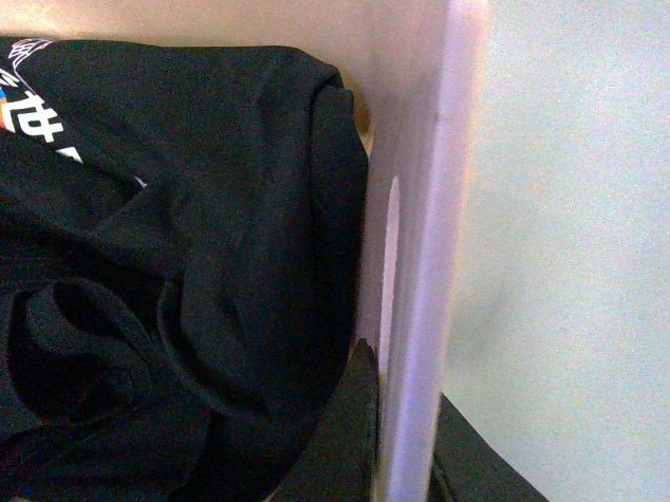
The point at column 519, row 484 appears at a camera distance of 5.9 cm.
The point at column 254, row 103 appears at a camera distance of 17.6 cm.
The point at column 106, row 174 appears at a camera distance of 20.6 cm.
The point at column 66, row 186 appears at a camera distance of 20.4 cm.
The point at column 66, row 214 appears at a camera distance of 20.0 cm.
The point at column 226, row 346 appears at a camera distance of 17.5 cm.
